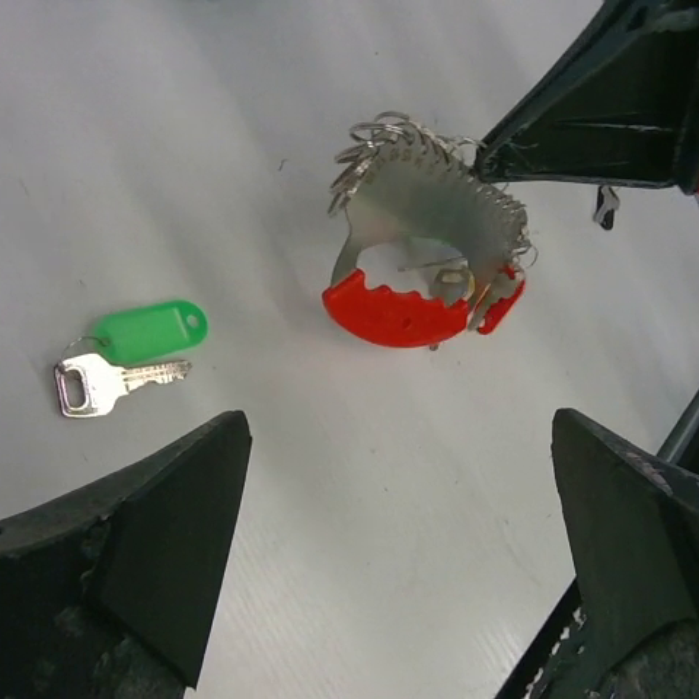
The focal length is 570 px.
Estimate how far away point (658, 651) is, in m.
0.086
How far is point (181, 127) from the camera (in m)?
0.271
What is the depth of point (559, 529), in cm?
36.6
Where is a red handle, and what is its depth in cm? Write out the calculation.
Location: (383, 316)
Edge pixels: (384, 346), (399, 293)
Apparent size = √((399 - 384)² + (346 - 293)²) = 55 px
Actual size ≈ 2.5 cm
Depth = focal length · actual size / apparent size = 570 · 2.5 / 55 = 25.9 cm
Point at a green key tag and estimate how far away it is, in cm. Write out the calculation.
Location: (133, 335)
Edge pixels: (99, 345), (205, 318)
Apparent size = √((205 - 99)² + (345 - 318)²) = 109 px
Actual size ≈ 4.5 cm
Depth = focal length · actual size / apparent size = 570 · 4.5 / 109 = 23.5 cm
